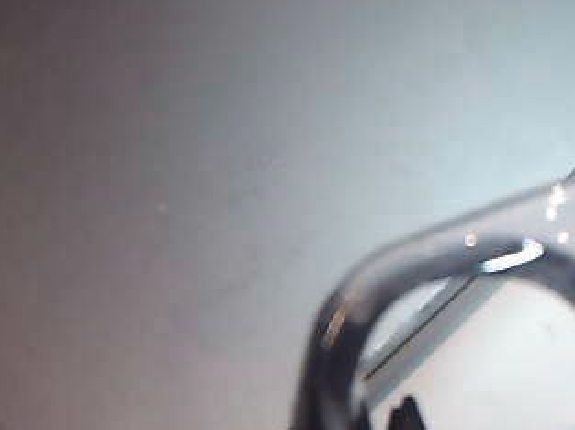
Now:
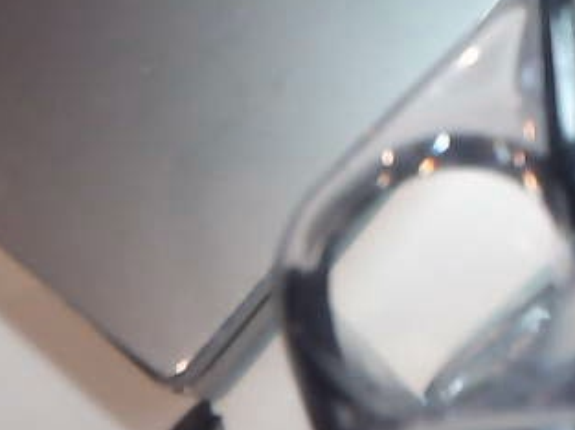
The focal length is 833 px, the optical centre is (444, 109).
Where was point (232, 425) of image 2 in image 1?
out of view
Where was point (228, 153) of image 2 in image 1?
[230, 322]
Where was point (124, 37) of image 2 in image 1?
[148, 171]
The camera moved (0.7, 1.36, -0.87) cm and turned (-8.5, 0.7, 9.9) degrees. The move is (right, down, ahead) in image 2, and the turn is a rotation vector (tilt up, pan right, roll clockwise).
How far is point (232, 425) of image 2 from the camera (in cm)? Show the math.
Match in image 1: out of view, so can't triangulate
Estimated depth ~ 15.7 cm
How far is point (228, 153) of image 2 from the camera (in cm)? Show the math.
Match in image 1: (230, 322)
Lens distortion: small
Without the rotation = (230, 322) rotated by (8.5, -0.7, -9.9) degrees = (254, 228)
Shift in y = 228 - 153 = 75 px
Pixels from centre = 228 - 109 = 119 px
Depth = (focal length * move down - pixels from centre * move ahead) / shift = (833 * 1.36 - 119 * (-0.87)) / 75 = (1132.88 - (-103.53)) / 75 = 1236.41 / 75 = 16.5 cm
